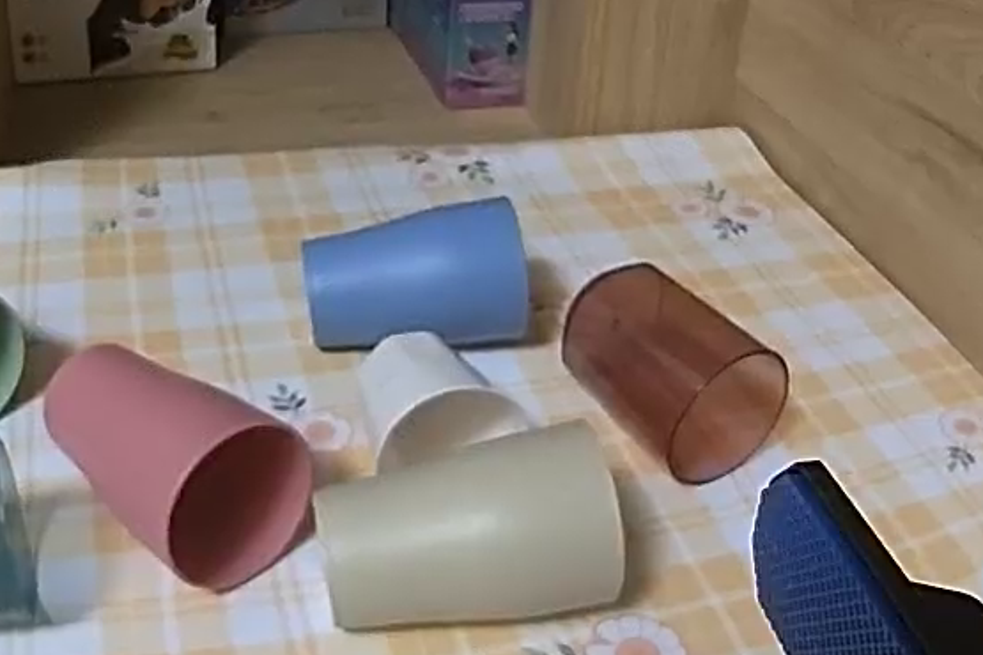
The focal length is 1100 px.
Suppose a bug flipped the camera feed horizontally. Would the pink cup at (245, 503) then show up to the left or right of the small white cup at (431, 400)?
right
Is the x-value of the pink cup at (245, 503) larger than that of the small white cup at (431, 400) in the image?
no
